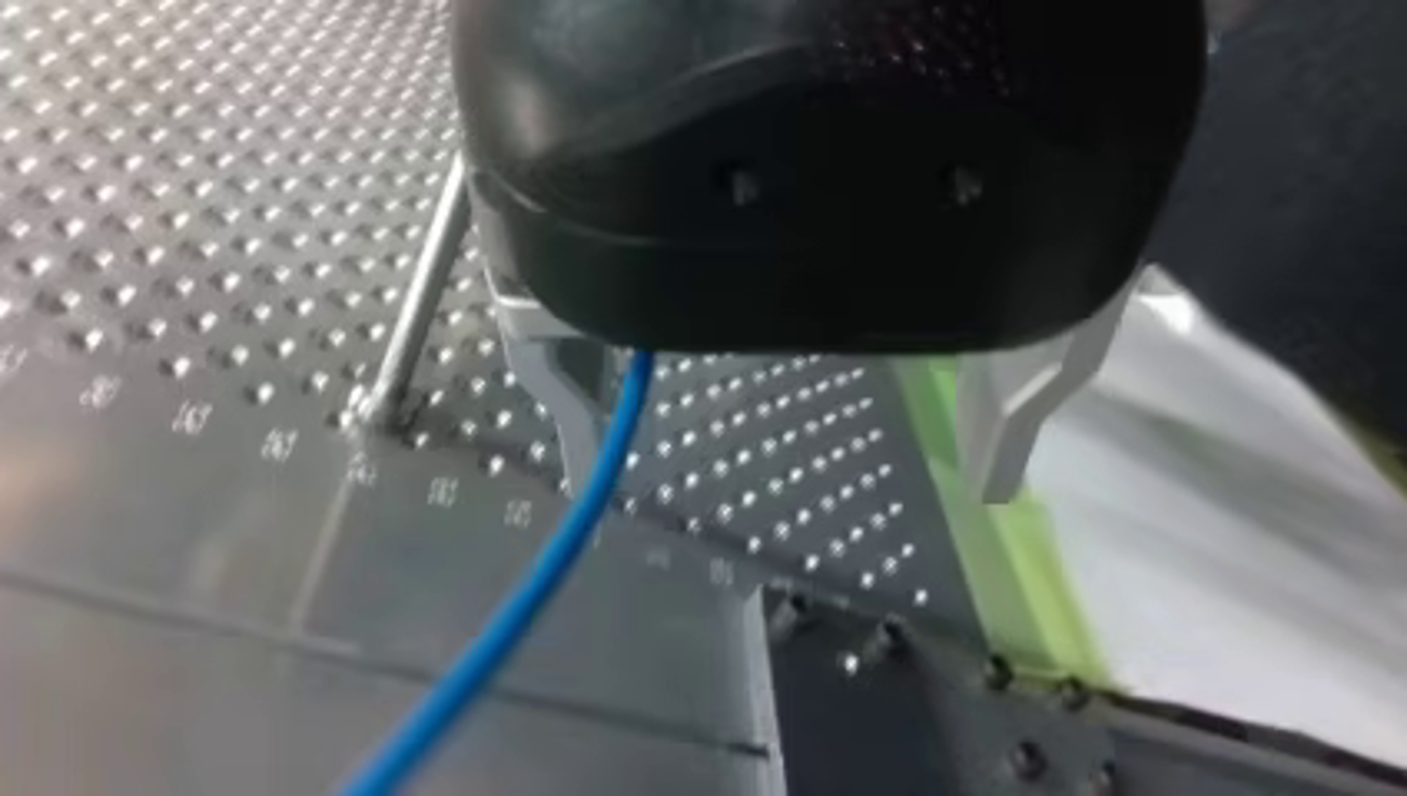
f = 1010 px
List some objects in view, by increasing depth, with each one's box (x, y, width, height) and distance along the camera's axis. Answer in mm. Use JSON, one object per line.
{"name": "black metal bracket", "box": [750, 587, 657, 209], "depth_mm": 262}
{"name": "metal rod", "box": [352, 153, 119, 272], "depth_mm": 263}
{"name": "metal bolt", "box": [767, 594, 46, 49], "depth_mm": 269}
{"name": "metal bolt", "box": [1005, 740, 40, 43], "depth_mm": 281}
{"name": "metal bolt", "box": [859, 620, 47, 47], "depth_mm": 282}
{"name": "metal bolt", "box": [982, 653, 33, 37], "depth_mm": 302}
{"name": "metal bolt", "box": [1055, 677, 37, 36], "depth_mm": 314}
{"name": "green tape strip", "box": [896, 358, 216, 332], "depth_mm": 360}
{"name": "white paper sheet", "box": [1029, 295, 378, 471], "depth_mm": 458}

